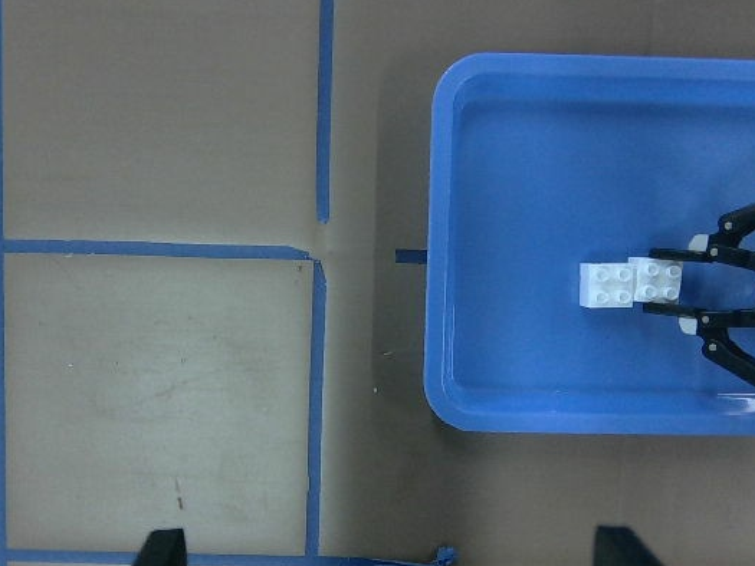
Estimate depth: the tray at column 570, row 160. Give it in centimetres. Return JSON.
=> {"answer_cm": 49.4}
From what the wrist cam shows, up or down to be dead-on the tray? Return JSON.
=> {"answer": "up"}
